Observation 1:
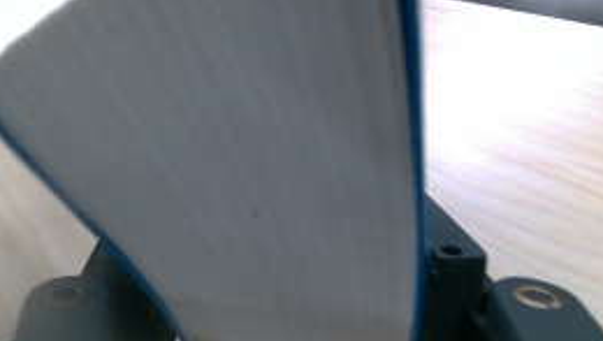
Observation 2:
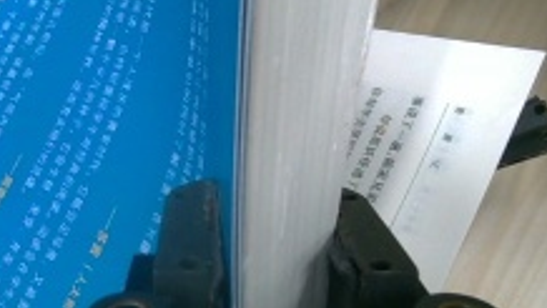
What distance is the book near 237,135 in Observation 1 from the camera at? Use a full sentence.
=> The estimated depth of the book near 237,135 in Observation 1 from the camera is 54 millimetres.
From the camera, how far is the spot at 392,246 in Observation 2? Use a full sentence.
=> The spot at 392,246 in Observation 2 appears at a camera distance of 87 millimetres.
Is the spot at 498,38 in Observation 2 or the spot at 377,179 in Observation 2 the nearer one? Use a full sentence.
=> Of the two, the spot at 498,38 in Observation 2 and the spot at 377,179 in Observation 2, the one nearest the camera is the spot at 377,179 in Observation 2.
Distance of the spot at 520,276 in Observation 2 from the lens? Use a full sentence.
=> The depth of the spot at 520,276 in Observation 2 is 215 millimetres.
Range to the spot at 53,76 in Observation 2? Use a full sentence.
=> Along the camera's viewing axis, the spot at 53,76 in Observation 2 is 216 millimetres out.
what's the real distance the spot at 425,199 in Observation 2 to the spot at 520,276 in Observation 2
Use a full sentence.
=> The distance separating the spot at 425,199 in Observation 2 and the spot at 520,276 in Observation 2 is roughly 82 millimetres.
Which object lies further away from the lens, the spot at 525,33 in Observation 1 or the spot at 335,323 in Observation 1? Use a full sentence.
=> Checking the spot at 525,33 in Observation 1 against the spot at 335,323 in Observation 1, the farther from the camera turns out to be the spot at 525,33 in Observation 1.
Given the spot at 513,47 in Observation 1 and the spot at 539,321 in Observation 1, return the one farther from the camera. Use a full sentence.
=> Out of the spot at 513,47 in Observation 1 and the spot at 539,321 in Observation 1, the one further from the camera is the spot at 513,47 in Observation 1.
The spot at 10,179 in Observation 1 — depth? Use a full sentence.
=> The spot at 10,179 in Observation 1 sits 383 millimetres from the camera.
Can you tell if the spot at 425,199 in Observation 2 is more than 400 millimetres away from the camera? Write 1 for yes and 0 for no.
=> 0
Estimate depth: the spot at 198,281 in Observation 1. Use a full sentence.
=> Measured from the camera, the spot at 198,281 in Observation 1 is 67 millimetres away.
